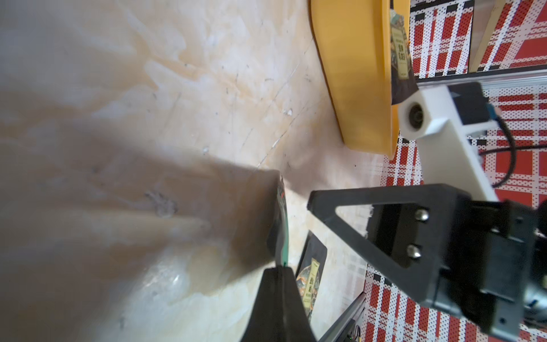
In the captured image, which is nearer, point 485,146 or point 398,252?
point 398,252

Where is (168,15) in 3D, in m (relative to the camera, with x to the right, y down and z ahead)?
(-0.046, -0.062, 0.082)

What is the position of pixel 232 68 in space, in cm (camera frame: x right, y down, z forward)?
(-2.5, -5.5, 11.2)

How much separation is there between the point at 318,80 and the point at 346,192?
125 millimetres

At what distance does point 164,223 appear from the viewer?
0.09 metres

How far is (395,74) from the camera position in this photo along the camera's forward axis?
7.73 inches

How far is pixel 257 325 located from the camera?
6.1cm

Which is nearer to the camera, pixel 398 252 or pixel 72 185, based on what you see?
pixel 72 185

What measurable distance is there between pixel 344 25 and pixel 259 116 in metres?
0.11

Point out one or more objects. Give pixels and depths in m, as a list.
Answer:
- tan-label tea bag (311, 275): 0.234 m

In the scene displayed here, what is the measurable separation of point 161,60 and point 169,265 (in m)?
0.09

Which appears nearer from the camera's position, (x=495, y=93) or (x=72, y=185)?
(x=72, y=185)

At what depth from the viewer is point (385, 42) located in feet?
0.50

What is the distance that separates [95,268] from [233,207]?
0.222 ft

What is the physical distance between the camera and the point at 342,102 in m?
0.23

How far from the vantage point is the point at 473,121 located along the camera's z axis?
13.4 cm

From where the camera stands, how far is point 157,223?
0.289 feet

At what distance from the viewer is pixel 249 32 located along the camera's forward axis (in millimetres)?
120
